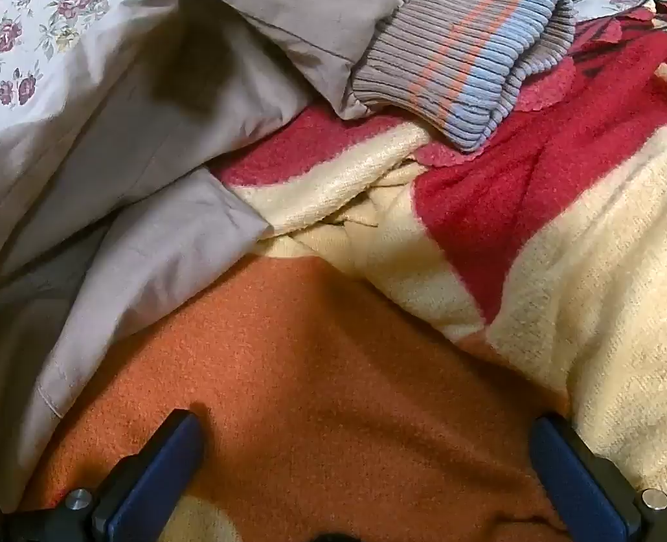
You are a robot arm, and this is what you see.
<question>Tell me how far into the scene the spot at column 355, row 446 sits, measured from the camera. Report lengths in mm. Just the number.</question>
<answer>94</answer>
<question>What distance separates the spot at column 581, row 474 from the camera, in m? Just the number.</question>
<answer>0.068</answer>
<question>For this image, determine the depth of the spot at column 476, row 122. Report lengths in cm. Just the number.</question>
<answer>11.9</answer>
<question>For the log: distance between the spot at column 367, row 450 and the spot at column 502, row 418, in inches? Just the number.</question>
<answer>1.5</answer>
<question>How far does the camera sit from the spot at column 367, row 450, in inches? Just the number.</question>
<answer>3.7</answer>
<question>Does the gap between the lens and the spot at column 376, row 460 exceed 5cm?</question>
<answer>Yep.</answer>
